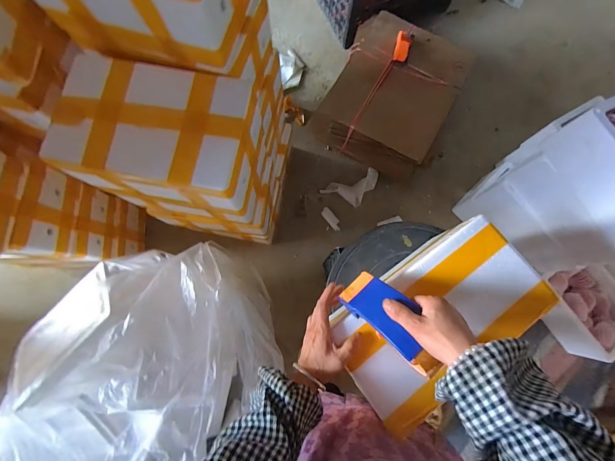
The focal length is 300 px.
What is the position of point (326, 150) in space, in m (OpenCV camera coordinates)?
(0.075, -0.326, 1.237)

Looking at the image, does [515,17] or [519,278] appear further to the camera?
[515,17]

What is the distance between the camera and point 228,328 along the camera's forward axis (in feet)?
2.593

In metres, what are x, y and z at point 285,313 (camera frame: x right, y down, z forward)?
(-0.079, 0.292, 1.074)

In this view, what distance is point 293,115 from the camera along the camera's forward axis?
124.3 cm

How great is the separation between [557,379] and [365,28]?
1523mm

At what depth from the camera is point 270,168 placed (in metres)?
0.871

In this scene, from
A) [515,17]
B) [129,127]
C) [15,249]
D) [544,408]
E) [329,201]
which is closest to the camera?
[544,408]

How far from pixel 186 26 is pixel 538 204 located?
95.4 cm

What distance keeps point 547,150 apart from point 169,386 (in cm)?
111.3

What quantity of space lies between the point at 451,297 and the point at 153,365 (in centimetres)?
67.8

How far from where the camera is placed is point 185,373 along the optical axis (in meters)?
0.754

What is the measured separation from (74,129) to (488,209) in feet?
3.636

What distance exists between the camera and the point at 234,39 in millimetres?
550

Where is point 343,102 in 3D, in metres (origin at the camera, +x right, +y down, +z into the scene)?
(0.131, -0.464, 1.106)

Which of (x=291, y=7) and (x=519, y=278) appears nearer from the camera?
(x=519, y=278)

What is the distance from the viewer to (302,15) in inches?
55.98

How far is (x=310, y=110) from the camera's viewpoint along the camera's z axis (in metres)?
1.289

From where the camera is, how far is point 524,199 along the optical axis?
882 millimetres

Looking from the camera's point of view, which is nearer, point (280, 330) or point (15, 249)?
point (15, 249)

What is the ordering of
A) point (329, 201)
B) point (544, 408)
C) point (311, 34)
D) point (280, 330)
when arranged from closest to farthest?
point (544, 408), point (280, 330), point (329, 201), point (311, 34)

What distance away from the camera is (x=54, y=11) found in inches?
21.80

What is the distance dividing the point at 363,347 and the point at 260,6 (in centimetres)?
66.5
